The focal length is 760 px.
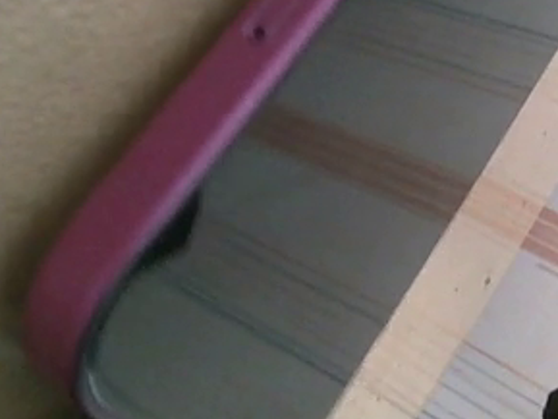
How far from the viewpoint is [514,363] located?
381 mm

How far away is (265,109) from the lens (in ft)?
0.243

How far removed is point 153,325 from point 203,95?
2.3 centimetres

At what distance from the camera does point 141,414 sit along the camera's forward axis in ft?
0.274

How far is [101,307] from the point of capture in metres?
0.066

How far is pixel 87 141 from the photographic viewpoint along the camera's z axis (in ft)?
0.220

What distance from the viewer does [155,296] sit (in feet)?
0.241

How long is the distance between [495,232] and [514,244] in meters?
0.054

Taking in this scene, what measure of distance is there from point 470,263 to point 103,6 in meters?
0.207

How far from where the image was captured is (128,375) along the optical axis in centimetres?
7.6

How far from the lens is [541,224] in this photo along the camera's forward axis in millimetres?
399

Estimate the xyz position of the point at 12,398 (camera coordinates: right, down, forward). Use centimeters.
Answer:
(-2.6, 1.8, 7.7)

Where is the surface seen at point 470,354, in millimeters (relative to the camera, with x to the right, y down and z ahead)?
(100, 75, 389)

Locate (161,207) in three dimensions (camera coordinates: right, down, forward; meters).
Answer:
(-0.010, 0.000, 0.067)

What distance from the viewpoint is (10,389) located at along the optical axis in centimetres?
7.6

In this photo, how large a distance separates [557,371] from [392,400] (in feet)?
0.529
